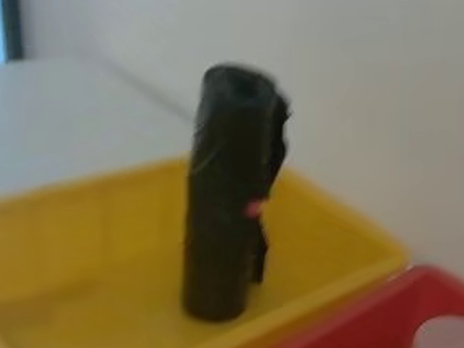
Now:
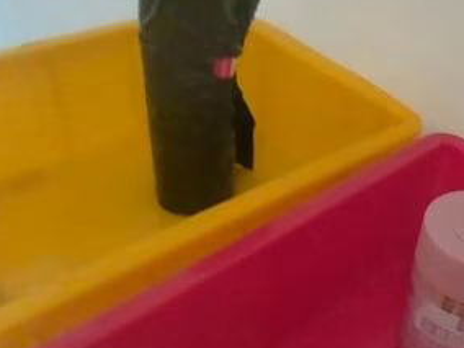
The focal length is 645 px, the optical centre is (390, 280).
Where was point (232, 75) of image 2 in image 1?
[258, 214]
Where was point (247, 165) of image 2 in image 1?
[258, 280]
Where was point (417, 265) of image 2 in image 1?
out of view
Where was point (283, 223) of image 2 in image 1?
[303, 338]
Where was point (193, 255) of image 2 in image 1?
out of view
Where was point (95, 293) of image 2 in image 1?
out of view
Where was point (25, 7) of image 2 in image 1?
[62, 132]
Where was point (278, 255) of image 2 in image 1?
out of view
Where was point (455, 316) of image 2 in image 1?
out of view
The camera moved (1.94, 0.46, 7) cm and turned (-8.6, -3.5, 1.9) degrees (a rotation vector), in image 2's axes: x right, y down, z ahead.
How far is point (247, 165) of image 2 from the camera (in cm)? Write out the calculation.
Match in image 1: (258, 280)
Lens distortion: small
With the camera's turn undone = (258, 280) rotated by (8.6, 3.5, -1.9) degrees = (296, 187)
Parallax in x = 296 - 247 = 49 px
Pixels from centre = 296 - 390 = -94 px
Depth = (focal length * move right - pixels from centre * move ahead) / parallax = (645 * 1.94 - (-94) * 7) / 49 = (1251.3 - (-658)) / 49 = 1909.3 / 49 = 39.0 cm
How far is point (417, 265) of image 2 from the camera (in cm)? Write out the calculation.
Match in image 1: out of view, so can't triangulate
Depth by eye ~ 26.4 cm
